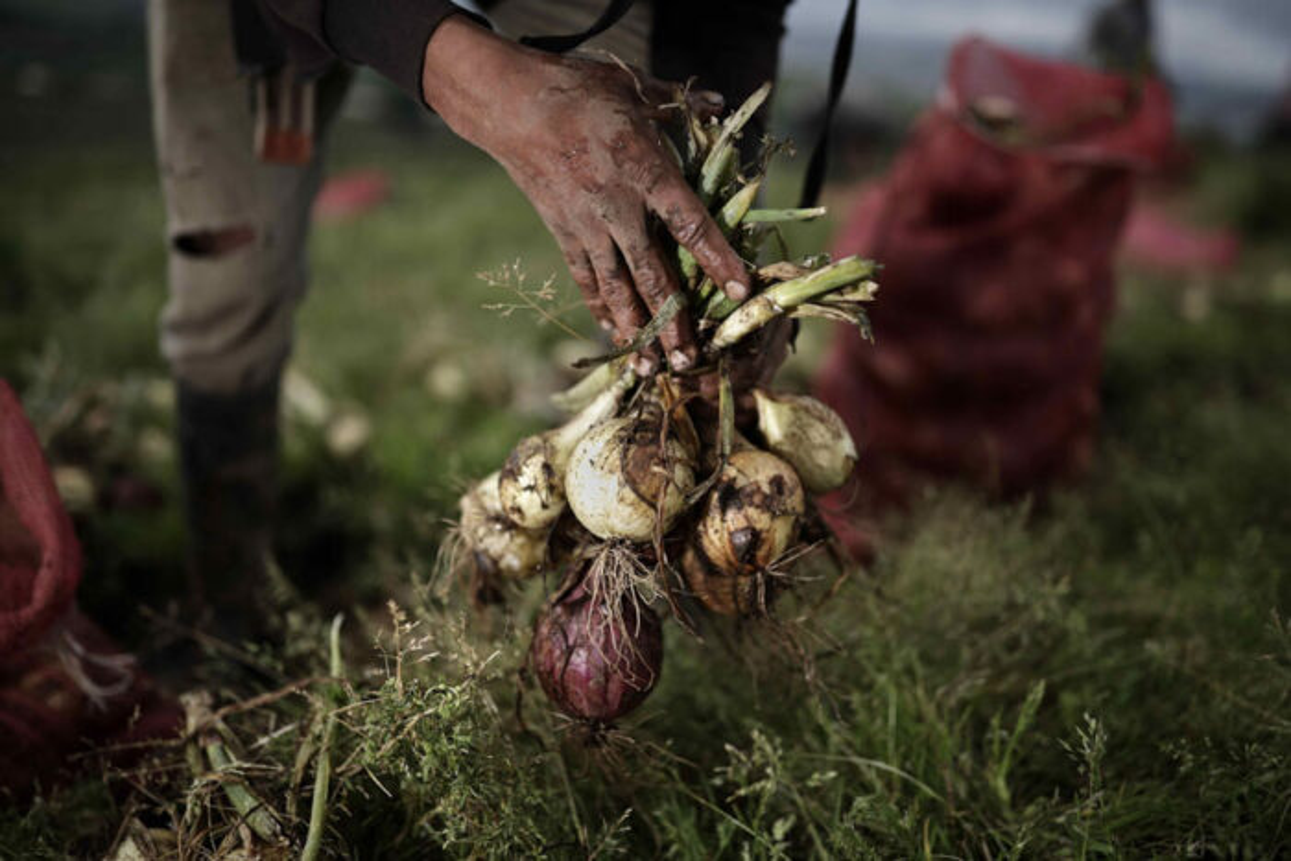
the white onion bulb seen at (627, 480) measured width (cm): 7.7
the white onion bulb seen at (627, 480) depth from viewpoint (cm): 67.7
